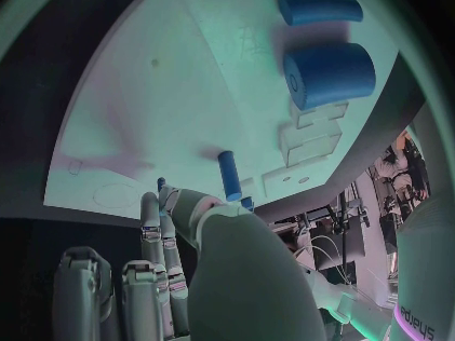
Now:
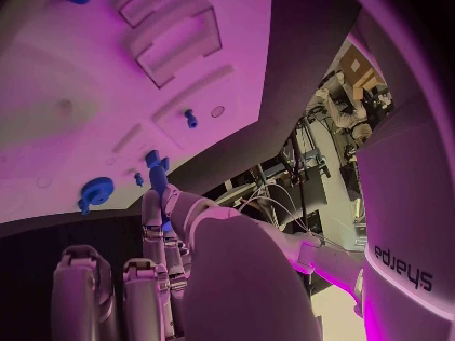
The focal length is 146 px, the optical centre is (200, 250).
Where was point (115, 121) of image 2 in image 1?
[240, 172]
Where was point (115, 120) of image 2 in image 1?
[240, 171]
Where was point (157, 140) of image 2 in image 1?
[255, 191]
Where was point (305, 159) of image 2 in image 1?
[348, 207]
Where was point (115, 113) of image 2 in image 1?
[244, 167]
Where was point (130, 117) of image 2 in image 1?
[250, 172]
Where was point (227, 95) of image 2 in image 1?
[314, 170]
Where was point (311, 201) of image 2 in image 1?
[350, 251]
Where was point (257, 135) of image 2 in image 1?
[318, 192]
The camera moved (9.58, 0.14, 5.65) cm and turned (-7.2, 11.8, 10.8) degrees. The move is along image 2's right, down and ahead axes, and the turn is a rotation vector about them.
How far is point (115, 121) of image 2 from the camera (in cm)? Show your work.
Same point in image 1: (240, 172)
Lens distortion: too large to triangulate
Depth by eye ~ 12.6 cm
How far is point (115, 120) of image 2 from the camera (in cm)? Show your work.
Same point in image 1: (240, 171)
Lens distortion: too large to triangulate
Depth by eye ~ 12.5 cm
